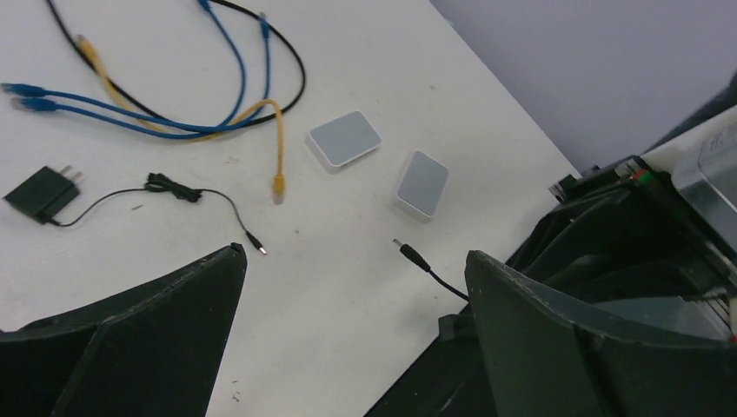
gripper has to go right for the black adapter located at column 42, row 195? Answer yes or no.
no

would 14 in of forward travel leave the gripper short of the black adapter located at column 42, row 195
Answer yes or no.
no

